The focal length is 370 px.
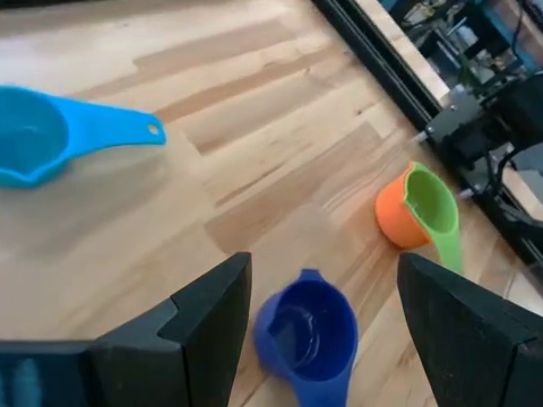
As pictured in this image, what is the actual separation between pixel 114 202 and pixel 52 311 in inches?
3.41

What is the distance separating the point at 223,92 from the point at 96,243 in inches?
8.06

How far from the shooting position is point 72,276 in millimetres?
255

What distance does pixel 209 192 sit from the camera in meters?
0.332

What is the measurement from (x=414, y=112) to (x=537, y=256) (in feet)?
0.945

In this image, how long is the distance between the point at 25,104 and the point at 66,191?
0.209ft

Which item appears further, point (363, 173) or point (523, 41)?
point (523, 41)

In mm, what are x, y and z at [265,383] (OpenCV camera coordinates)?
(-4, 140, 282)

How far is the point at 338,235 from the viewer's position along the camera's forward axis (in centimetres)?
38.1

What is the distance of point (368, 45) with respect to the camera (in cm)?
54.8

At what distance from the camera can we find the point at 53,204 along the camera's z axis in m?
0.269

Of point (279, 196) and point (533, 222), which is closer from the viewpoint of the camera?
point (279, 196)

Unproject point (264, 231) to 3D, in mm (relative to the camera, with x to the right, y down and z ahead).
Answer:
(-6, 26, 341)

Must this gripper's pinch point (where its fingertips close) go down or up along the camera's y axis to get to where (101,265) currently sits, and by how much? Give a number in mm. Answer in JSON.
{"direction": "down", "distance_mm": 24}

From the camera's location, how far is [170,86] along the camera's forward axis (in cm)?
36.2

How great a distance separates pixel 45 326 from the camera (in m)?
0.237

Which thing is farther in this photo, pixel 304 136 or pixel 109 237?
pixel 304 136

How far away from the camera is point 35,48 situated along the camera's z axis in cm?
31.4

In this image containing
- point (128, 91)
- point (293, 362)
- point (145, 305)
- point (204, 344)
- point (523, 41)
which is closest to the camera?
point (204, 344)

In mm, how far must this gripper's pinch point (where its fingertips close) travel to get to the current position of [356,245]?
290

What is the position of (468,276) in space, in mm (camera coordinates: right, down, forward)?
(256, 95, 455)

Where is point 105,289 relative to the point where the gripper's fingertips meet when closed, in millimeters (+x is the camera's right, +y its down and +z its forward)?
(-132, 40, 152)

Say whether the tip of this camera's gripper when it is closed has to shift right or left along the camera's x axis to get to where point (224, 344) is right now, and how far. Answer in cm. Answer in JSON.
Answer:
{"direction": "left", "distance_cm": 2.8}

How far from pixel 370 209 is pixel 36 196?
0.321 meters

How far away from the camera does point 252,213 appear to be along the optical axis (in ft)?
1.129

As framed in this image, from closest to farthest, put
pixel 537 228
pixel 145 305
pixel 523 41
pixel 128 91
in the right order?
1. pixel 145 305
2. pixel 128 91
3. pixel 537 228
4. pixel 523 41
